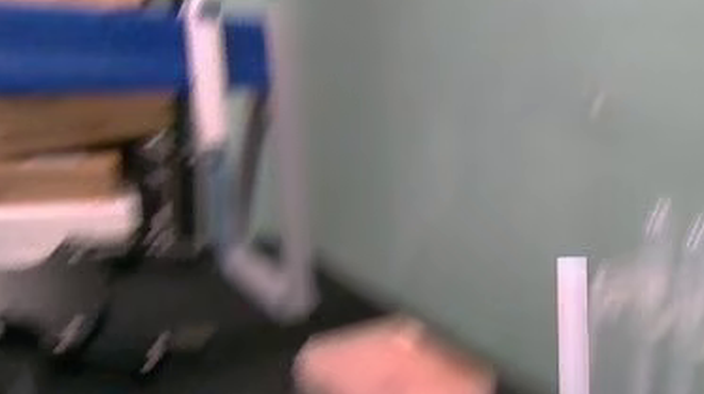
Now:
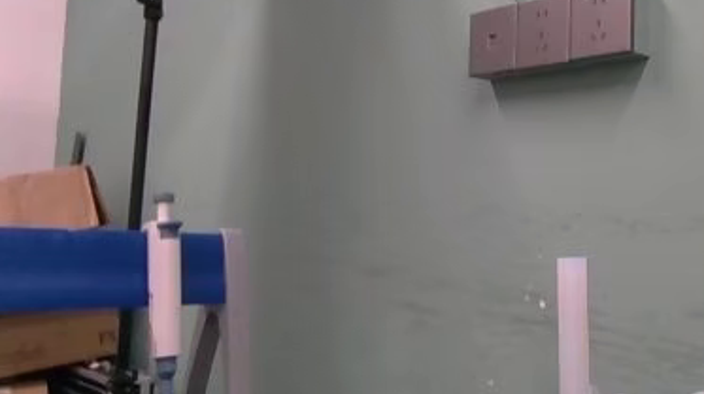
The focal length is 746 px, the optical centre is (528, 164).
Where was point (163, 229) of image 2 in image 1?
[202, 13]
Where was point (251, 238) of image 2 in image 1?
[300, 15]
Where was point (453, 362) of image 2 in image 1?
[504, 155]
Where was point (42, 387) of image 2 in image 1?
[115, 155]
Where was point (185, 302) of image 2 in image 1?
[231, 86]
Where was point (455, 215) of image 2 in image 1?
[509, 4]
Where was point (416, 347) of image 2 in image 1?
[466, 138]
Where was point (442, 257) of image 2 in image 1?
[494, 47]
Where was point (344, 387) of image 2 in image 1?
[395, 172]
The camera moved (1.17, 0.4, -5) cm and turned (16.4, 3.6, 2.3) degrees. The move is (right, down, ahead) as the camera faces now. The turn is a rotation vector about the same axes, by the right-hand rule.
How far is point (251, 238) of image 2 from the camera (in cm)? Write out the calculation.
Same point in image 1: (300, 15)
Lens distortion: small
Corrected for the turn = (300, 15) rotated by (-16.4, -3.6, -2.3) degrees = (249, 240)
Parallax in x = 249 - 251 = -2 px, too small to triangulate
Depth ≈ 144.0 cm
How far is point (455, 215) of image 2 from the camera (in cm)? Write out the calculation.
Same point in image 1: (509, 4)
Lens distortion: small
Corrected for the turn = (509, 4) rotated by (-16.4, -3.6, -2.3) degrees = (460, 222)
Parallax in y = 222 - 215 = 7 px, too small to triangulate
Depth ≈ 103.6 cm
